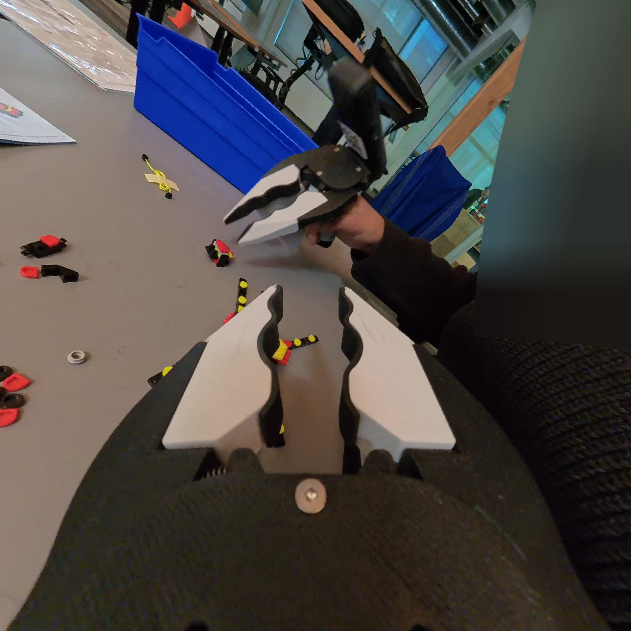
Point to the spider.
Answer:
[284, 349]

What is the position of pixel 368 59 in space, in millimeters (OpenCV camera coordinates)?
(245, -1174, 1213)

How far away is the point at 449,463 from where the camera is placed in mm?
59

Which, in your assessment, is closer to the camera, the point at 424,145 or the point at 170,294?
the point at 170,294

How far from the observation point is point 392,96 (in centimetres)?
133.2

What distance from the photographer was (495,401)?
0.197 m

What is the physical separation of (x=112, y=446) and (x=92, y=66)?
0.574m

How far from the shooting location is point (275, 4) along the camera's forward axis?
4.585 meters

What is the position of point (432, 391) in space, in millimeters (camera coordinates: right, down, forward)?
(34, 22, 76)

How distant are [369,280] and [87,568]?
15.62 inches

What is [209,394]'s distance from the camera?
0.075 metres

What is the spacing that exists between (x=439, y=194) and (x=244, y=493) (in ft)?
6.781

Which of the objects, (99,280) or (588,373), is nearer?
(588,373)

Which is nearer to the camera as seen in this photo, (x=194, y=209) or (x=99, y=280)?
(x=99, y=280)

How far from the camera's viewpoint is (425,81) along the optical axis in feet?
15.625

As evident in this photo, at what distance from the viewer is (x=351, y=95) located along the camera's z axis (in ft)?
0.717

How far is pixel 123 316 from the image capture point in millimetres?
190

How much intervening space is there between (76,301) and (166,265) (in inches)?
3.11
